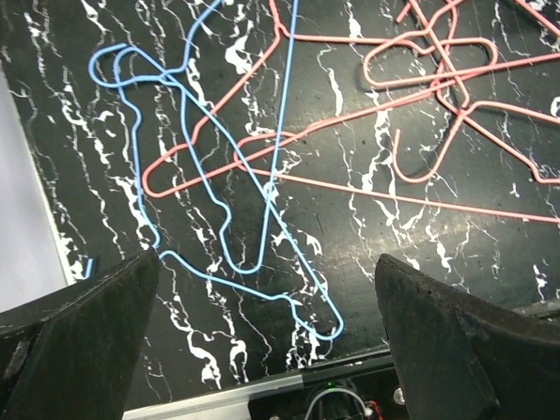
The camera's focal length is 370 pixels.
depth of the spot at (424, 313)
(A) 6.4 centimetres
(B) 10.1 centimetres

B

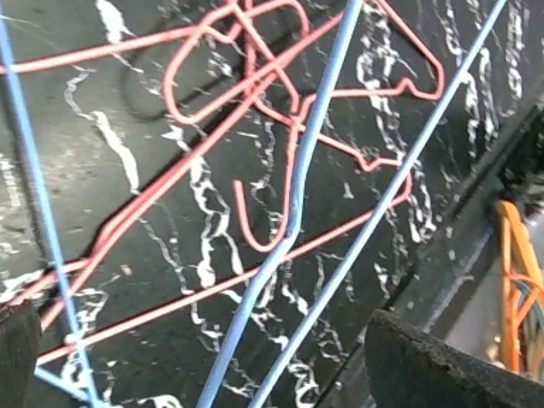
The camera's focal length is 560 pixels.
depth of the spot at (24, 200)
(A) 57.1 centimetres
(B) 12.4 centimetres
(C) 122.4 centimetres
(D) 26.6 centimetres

D

